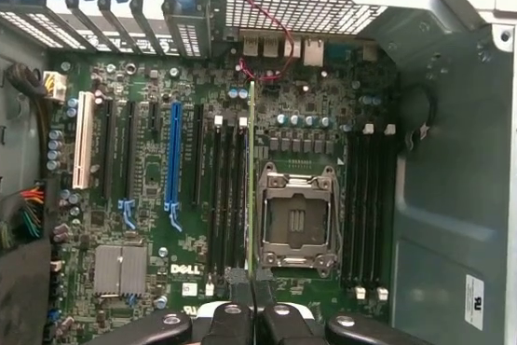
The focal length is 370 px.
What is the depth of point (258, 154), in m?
0.341
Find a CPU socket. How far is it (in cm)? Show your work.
Position in the image: (294, 203)
Edge pixels: (294, 267), (299, 175)
Size in pixels = sqrt((299 - 294)^2 + (267 - 175)^2) = 92 px
Real size ≈ 8.4 cm
Depth = focal length * real size / size in pixels = 370 * 8.4 / 92 = 33.8 cm
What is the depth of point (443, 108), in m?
0.278
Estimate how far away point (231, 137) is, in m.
0.337
